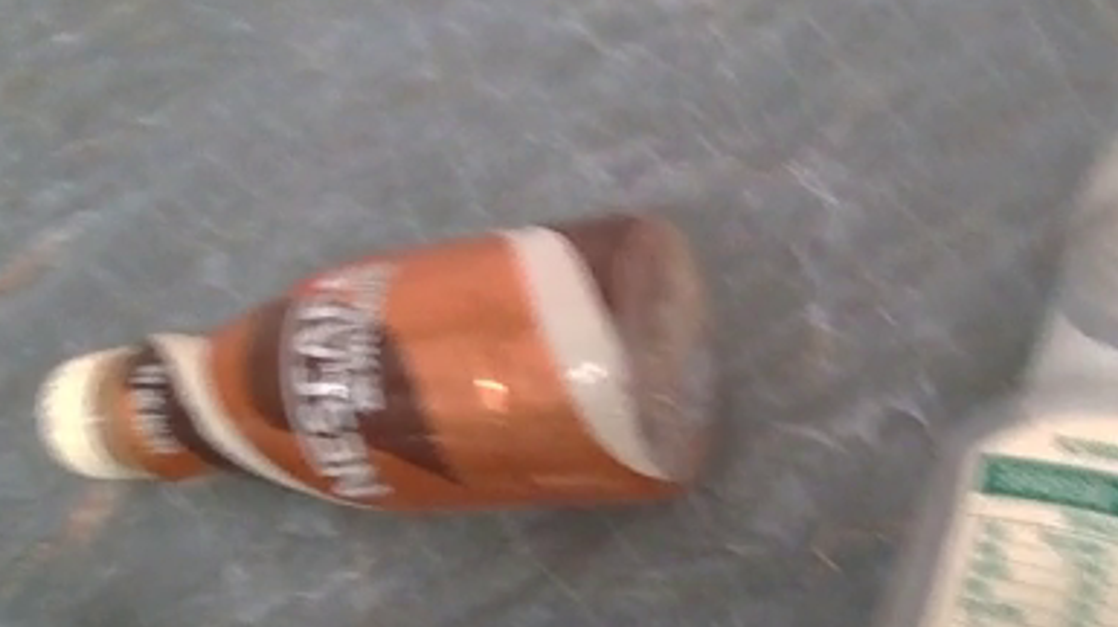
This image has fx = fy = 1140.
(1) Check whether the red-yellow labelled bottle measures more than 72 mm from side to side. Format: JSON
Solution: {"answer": false}
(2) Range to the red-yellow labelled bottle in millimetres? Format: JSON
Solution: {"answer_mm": 209}
